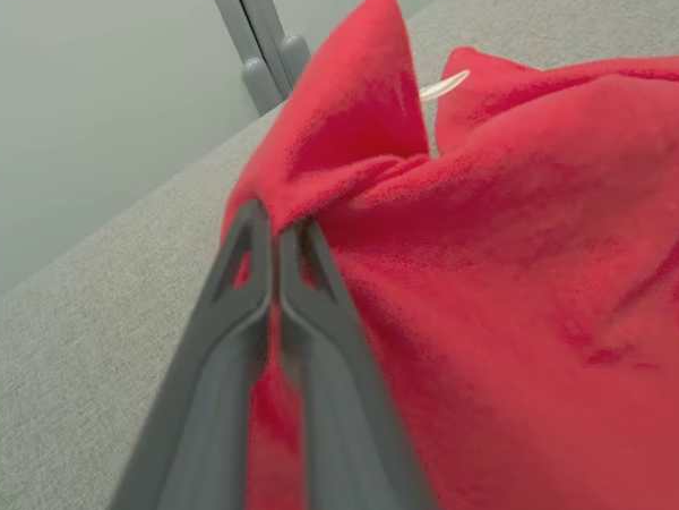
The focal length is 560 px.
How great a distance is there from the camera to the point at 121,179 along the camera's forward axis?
707mm

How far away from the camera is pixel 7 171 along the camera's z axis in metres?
0.61

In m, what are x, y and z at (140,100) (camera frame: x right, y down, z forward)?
(-0.251, -0.196, 0.664)

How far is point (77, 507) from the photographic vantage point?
0.794ft

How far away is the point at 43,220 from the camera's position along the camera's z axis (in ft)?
2.20

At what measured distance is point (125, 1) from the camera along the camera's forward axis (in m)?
0.59

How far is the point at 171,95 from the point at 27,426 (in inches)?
20.09

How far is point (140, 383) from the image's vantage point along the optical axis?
27.7cm

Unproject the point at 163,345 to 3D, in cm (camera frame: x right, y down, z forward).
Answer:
(-9.3, 4.8, 29.0)

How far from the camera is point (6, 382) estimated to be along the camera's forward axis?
300 mm

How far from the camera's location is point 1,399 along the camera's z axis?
0.29m

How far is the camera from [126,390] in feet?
0.91

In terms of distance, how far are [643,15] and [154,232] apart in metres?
0.37

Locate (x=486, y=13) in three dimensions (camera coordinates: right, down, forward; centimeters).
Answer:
(12.2, -20.1, 46.2)

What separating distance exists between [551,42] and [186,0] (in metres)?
0.44
